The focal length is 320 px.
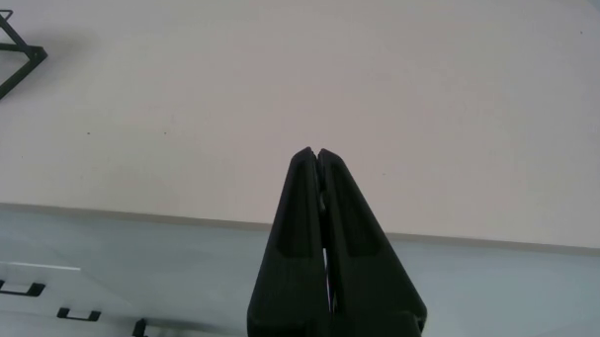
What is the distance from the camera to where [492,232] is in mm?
294

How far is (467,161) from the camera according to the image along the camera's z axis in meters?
0.346

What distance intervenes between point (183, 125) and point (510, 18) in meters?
0.554

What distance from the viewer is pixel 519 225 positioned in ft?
0.976

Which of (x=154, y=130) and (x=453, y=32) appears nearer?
(x=154, y=130)

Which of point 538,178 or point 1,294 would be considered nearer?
point 538,178

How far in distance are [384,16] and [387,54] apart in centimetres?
11.7

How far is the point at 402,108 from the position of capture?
0.398m

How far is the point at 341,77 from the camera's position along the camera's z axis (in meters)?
0.436

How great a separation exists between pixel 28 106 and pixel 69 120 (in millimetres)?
71

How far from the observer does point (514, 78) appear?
1.424 feet

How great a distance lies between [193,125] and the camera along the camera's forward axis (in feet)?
1.246

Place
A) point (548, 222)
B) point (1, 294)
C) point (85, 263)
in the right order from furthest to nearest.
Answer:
point (1, 294) → point (85, 263) → point (548, 222)

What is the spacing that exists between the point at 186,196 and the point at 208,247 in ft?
0.224

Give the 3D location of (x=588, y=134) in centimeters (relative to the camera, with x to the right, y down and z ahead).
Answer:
(33.1, -3.9, 36.9)

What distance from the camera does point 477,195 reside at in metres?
0.321

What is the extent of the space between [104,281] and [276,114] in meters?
0.410

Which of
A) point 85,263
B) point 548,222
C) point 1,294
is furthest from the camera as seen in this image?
point 1,294

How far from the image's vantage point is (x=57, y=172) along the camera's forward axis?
0.338 metres

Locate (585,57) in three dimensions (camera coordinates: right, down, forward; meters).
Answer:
(0.410, -0.159, 0.461)

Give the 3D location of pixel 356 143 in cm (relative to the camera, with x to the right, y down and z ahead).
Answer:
(6.3, -2.8, 36.2)

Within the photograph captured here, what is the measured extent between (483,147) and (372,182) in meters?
0.139
